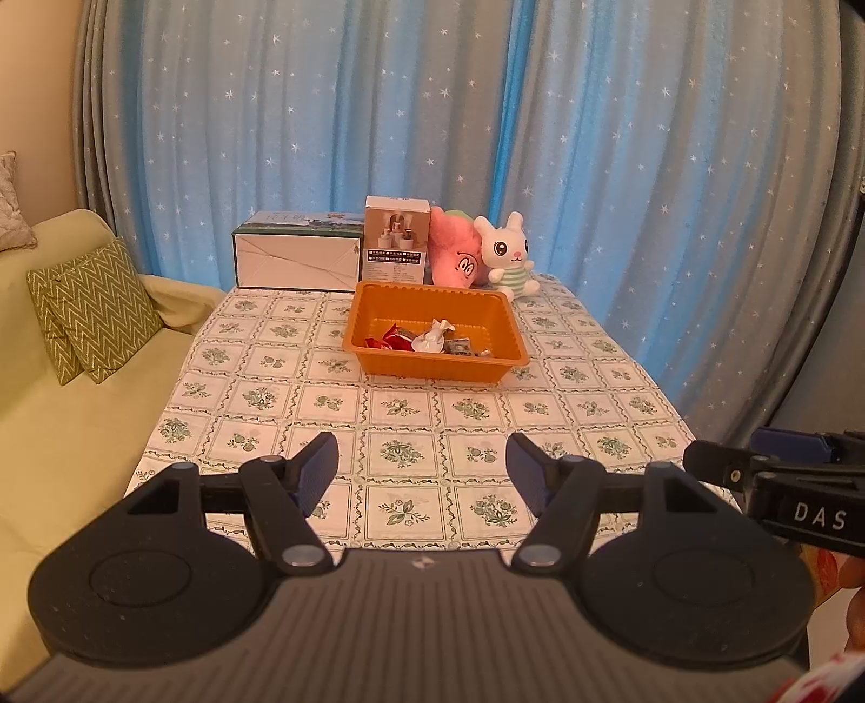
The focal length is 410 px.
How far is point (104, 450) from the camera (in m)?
0.771
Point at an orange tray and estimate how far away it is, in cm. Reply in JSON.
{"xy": [481, 316], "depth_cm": 75.8}
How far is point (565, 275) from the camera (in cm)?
113.3
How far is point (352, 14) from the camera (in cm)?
82.4
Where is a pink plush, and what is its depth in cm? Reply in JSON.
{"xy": [454, 240], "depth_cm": 85.6}
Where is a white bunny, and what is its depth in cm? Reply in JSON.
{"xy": [503, 247], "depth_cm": 83.3}
